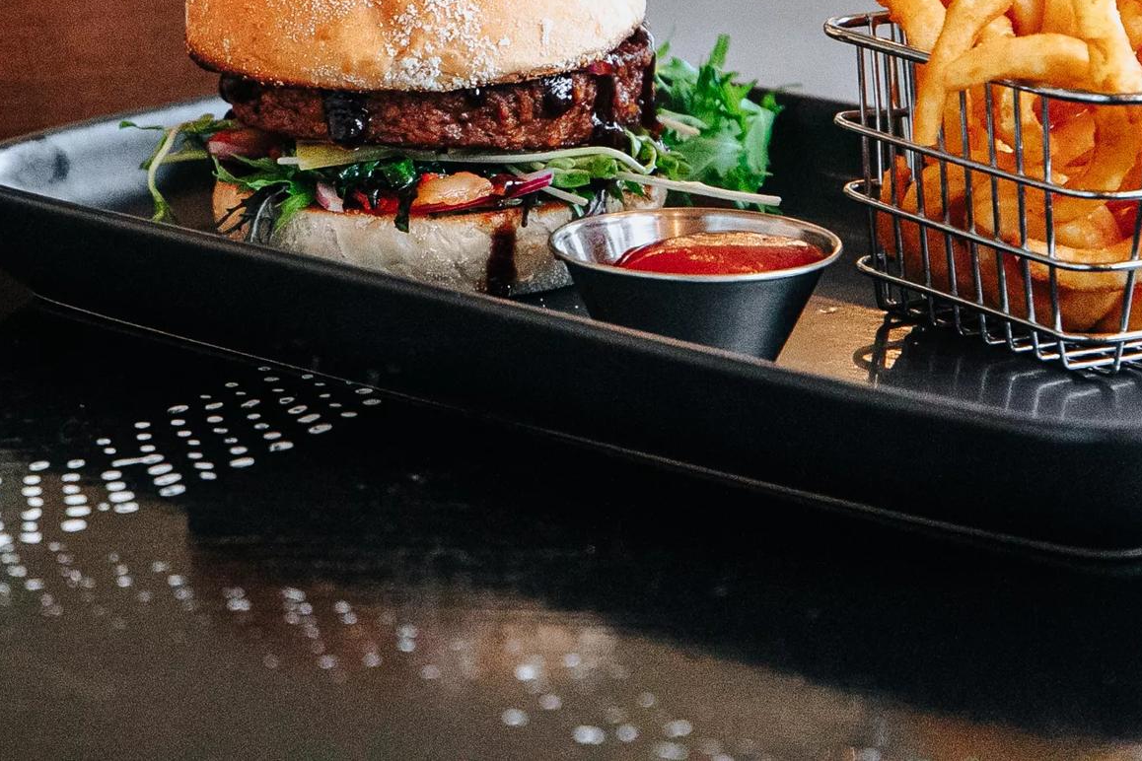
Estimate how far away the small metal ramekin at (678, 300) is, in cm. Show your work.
Opposite edges: (551, 236), (810, 297)
Actual size ≈ 5.4 cm
Size in the image = √((810 - 551)² + (297 - 236)²) = 266 px
Focal length ≈ 3820 px
Distance = focal length × actual size / size in the image = 3820 × 5.4 / 266 = 77.5 cm
